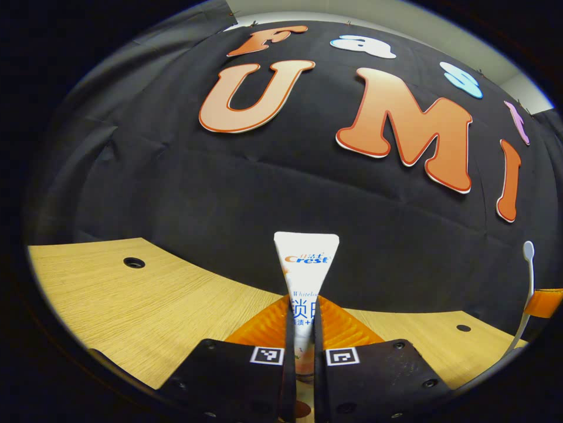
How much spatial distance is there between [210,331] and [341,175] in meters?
0.441

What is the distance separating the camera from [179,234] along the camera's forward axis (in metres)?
0.489

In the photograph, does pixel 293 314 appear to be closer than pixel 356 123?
Yes

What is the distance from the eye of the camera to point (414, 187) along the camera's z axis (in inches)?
14.17

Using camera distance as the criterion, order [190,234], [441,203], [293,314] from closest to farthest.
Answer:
[293,314]
[441,203]
[190,234]

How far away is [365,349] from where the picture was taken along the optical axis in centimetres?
5.5

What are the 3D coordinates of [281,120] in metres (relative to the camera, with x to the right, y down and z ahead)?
(-0.006, -0.254, 0.415)

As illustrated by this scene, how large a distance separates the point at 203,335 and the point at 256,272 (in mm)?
238

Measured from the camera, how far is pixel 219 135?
455mm

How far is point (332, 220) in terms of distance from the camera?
1.327 ft

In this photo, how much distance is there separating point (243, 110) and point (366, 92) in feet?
1.084

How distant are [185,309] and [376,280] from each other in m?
0.435

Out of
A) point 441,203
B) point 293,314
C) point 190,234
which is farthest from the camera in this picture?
point 190,234

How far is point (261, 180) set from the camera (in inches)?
16.97

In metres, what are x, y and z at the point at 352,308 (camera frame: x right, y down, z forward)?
(0.182, 0.292, 0.407)

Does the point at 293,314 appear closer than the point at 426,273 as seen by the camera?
Yes

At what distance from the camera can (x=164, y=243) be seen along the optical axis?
19.88 inches

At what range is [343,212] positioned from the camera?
399 millimetres

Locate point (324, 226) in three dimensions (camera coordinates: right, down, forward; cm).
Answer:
(9.6, 3.8, 40.8)

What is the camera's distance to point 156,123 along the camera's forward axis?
0.493 metres

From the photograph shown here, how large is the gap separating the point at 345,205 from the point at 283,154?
196mm

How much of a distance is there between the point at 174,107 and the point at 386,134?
0.697 m
